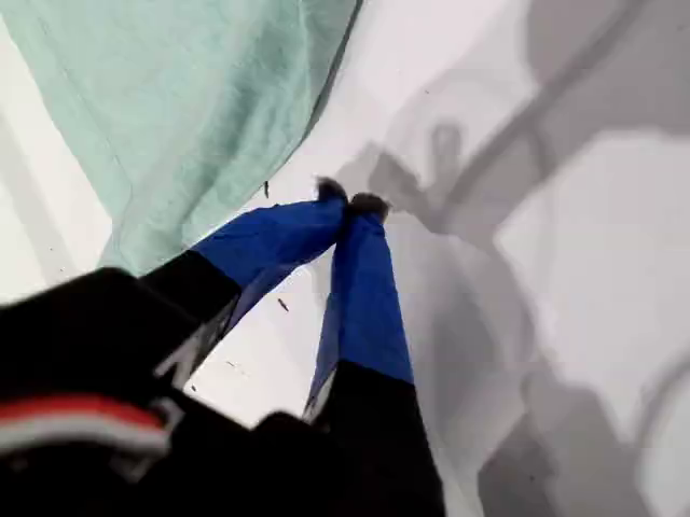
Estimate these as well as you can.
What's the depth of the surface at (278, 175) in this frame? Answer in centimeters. 20.5cm
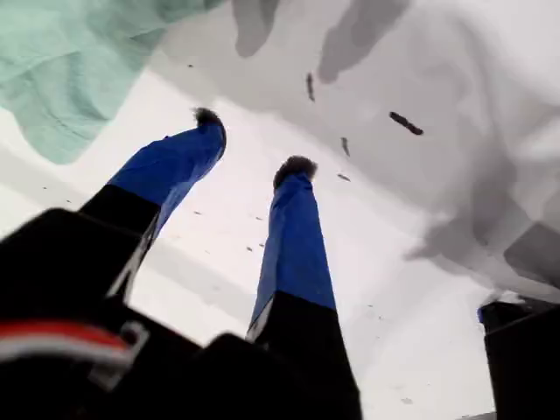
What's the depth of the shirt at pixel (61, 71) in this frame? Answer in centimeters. 19.8cm
